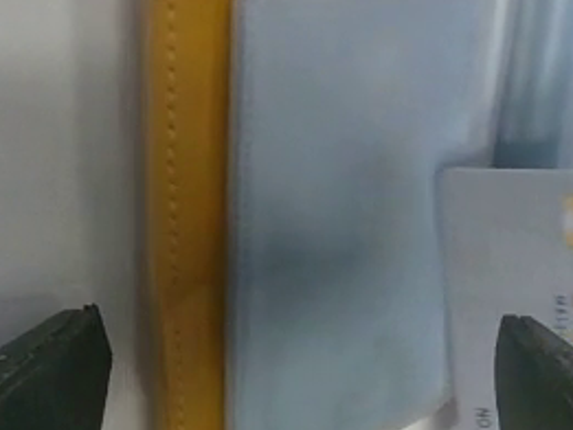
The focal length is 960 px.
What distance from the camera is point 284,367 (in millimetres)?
173

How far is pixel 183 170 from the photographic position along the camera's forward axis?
0.148 m

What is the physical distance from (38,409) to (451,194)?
91 mm

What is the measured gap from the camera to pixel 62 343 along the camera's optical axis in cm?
12.7

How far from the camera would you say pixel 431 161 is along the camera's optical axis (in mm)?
174

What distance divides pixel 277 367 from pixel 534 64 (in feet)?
0.247

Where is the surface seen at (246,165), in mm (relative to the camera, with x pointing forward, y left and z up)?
(152, 6, 8)

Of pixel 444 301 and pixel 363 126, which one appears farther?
pixel 444 301

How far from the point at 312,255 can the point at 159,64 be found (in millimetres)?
45

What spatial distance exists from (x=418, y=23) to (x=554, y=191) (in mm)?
39

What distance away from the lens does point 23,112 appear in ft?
0.446

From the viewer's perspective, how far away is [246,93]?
0.147 meters

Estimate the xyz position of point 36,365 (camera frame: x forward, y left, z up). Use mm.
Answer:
(118, 30, -18)

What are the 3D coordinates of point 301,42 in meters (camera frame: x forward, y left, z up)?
(0.149, -0.003, 0.027)

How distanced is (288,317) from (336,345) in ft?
0.047

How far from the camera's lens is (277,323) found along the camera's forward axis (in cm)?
16.8

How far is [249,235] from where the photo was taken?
158 millimetres

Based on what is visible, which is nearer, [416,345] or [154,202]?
[154,202]

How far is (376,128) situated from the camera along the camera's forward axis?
0.536 feet

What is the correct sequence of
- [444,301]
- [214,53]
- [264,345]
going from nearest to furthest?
[214,53] → [264,345] → [444,301]

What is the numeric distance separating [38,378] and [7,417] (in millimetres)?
11

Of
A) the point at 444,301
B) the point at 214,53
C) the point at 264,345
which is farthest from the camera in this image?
the point at 444,301
